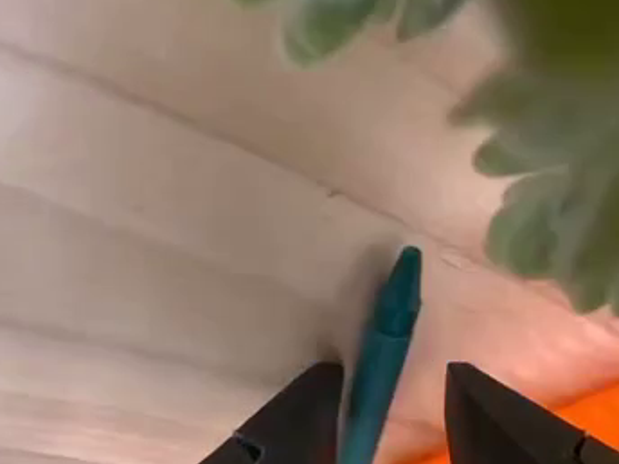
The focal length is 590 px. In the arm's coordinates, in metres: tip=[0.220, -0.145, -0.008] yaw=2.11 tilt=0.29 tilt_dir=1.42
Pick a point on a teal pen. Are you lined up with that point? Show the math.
Teal pen: pixel (373, 389)
Where the gripper would land: (398, 382)
Error right in the picture ~ -0.005 m
Error up in the picture ~ 0.002 m
Picture right, in the arm's axes = (cos(yaw), sin(yaw)) = (cos(2.11), sin(2.11)) = (-0.513, 0.858)
Picture up, in the arm's axes = (-sin(yaw), cos(yaw)) = (-0.858, -0.513)
Move = error right * picture right + error up * picture up = -0.005 * (-0.513, 0.858) + 0.002 * (-0.858, -0.513) = (0.001, -0.005) m
New position = tip + move = (0.220, -0.145) + (0.001, -0.005) = (0.221, -0.150) m
Length of the move = sqrt(0.001**2 + (-0.005)**2) = 0.005 m
Lined up (within 0.02 m)? 0.005 < 0.02, so yes
